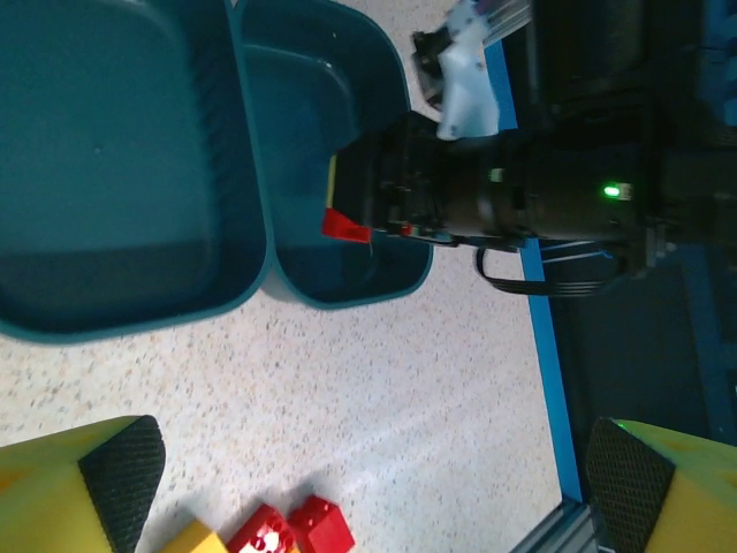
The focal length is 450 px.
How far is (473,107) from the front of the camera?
26.6cm

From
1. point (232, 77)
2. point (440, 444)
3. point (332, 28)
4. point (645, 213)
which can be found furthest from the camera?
point (440, 444)

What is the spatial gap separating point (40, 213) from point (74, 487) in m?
0.262

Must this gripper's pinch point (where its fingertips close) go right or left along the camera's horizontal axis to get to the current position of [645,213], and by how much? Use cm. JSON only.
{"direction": "right", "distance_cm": 11.2}

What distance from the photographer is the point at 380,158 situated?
0.263 metres

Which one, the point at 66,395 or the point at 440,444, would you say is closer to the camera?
the point at 66,395

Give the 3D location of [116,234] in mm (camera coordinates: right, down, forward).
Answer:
(-165, -27, 292)

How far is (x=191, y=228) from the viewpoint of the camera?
0.323 meters

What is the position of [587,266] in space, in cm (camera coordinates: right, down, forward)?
(30.5, -1.3, 62.0)

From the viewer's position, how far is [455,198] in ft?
0.797

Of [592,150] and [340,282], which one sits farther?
[340,282]

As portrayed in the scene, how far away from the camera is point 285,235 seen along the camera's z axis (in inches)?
14.77

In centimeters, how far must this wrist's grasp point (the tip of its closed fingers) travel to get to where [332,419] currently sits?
31.0

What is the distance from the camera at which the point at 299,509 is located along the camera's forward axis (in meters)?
0.350

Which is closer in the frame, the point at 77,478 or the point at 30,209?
the point at 77,478

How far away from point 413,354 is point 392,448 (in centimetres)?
9.4

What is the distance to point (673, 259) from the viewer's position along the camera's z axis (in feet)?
1.772

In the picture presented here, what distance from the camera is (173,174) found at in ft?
1.049

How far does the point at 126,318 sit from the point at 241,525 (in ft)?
0.570

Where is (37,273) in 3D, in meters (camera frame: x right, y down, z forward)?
(-0.196, -0.001, 0.262)

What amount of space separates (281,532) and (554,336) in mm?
486

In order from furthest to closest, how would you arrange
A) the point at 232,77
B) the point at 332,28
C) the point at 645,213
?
the point at 332,28 > the point at 232,77 > the point at 645,213

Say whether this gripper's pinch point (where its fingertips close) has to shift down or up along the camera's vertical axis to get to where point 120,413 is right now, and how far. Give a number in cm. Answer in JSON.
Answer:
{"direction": "down", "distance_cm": 5.4}

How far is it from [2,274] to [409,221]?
0.761ft

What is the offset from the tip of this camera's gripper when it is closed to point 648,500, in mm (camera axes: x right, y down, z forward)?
(45, 3, -19)

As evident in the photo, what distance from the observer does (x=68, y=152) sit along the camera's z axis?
28.0 centimetres

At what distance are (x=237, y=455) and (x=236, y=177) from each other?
7.98 inches
